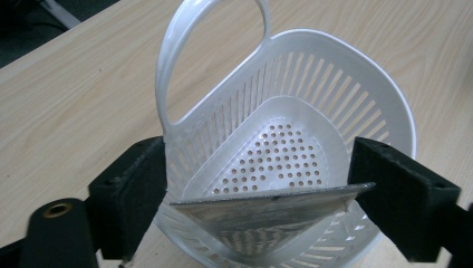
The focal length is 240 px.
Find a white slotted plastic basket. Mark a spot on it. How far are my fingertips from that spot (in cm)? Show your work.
Where the fingertips would meet: pixel (257, 150), depth ≈ 11.4 cm
White slotted plastic basket: pixel (263, 137), depth ≈ 23.9 cm
Ahead = object depth - fingertip depth = 23.9 - 11.4 = 12.5 cm
Right of the fingertips ≈ 1.7 cm
Down from the fingertips ≈ -0.4 cm
Straight-line distance = √(ahead² + right² + down²) = √(12.5² + 1.7² + (-0.4)²) = 12.6 cm
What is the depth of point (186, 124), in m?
0.138
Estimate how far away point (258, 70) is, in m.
0.175
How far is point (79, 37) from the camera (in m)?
0.303
